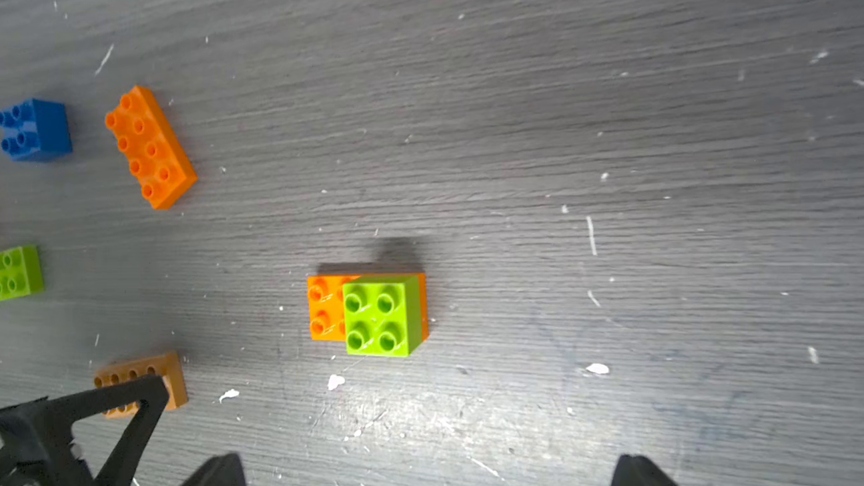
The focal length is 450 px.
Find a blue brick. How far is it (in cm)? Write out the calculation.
Position in the image: (35, 122)
Endpoints: (4, 136), (66, 125)
Span in the image = sqrt((66 - 4)^2 + (136 - 125)^2) = 63 px
True span: about 4.1 cm
Distance = focal length * true span / span in the image = 450 * 4.1 / 63 = 29.3 cm
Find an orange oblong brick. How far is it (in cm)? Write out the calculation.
Position in the image: (150, 147)
Endpoints: (122, 96), (177, 199)
Span in the image = sqrt((177 - 122)^2 + (199 - 96)^2) = 117 px
True span: about 6.8 cm
Distance = focal length * true span / span in the image = 450 * 6.8 / 117 = 26.2 cm
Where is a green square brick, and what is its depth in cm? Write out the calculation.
Position in the image: (381, 300)
Endpoints: (345, 318), (420, 313)
Span in the image = sqrt((420 - 345)^2 + (318 - 313)^2) = 75 px
True span: about 3.5 cm
Distance = focal length * true span / span in the image = 450 * 3.5 / 75 = 21.0 cm
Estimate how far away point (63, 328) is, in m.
0.33
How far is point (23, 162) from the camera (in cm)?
32.7
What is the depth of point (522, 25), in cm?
20.3
